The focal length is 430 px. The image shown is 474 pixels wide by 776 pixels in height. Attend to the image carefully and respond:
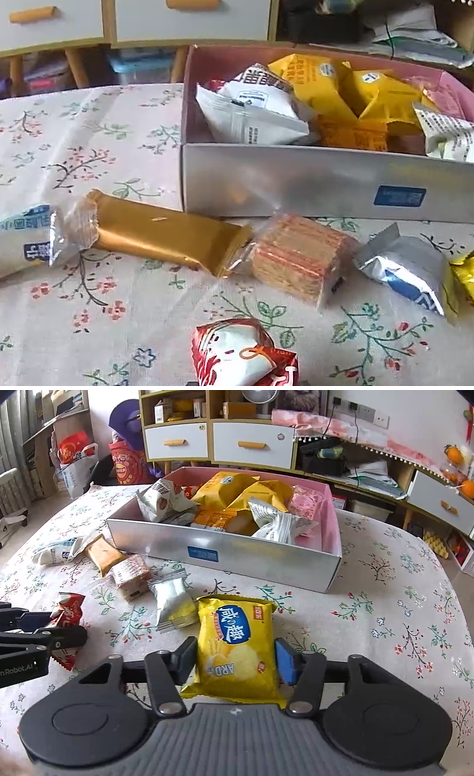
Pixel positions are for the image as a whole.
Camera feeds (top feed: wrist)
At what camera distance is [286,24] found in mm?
989

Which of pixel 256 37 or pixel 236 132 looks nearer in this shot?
pixel 236 132

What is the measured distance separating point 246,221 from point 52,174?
0.474 ft

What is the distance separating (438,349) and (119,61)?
3.484ft

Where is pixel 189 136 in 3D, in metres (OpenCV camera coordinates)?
(-0.026, -0.032, 0.240)

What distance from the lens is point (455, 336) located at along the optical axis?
0.583ft

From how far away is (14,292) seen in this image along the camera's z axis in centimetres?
19.6

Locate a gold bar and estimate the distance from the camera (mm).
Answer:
(165, 235), 219 mm

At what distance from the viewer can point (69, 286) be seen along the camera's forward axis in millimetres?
201

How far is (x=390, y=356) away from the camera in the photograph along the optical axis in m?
0.168

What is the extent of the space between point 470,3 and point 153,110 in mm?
964

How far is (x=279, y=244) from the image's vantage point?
7.89 inches

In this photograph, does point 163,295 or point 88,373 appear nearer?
point 88,373

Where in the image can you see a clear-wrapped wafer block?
(297, 259)

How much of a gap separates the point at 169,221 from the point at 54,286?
6.9 centimetres

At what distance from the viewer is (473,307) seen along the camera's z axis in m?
0.193

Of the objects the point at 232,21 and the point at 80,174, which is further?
the point at 232,21

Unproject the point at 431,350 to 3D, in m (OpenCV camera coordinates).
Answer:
(0.089, 0.068, 0.171)

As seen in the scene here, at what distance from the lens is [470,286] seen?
0.190 meters

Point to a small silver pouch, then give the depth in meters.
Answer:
(406,270), 0.189 meters
